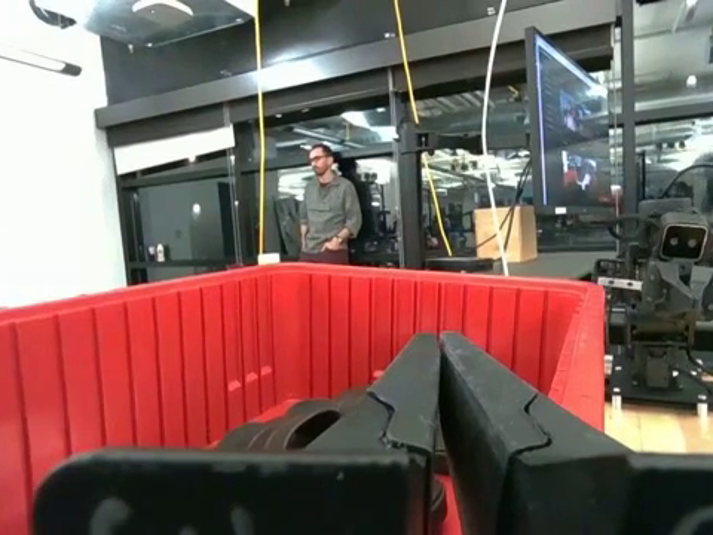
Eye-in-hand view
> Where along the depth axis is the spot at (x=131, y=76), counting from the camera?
500 centimeters
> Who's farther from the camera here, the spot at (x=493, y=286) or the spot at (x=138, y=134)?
the spot at (x=138, y=134)
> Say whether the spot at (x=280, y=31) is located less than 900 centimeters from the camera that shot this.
yep
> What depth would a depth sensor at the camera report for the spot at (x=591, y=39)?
283 centimeters
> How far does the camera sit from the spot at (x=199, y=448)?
57 centimeters
